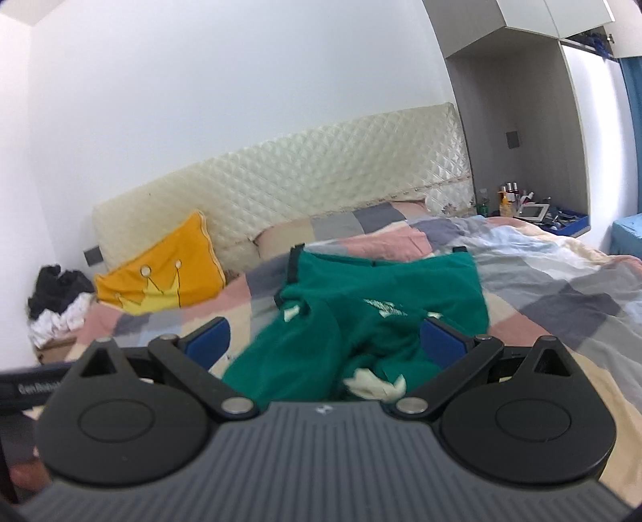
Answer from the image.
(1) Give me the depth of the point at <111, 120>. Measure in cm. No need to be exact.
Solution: 106
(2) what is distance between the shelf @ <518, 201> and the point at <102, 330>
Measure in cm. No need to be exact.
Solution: 187
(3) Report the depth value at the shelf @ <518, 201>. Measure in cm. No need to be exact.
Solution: 123
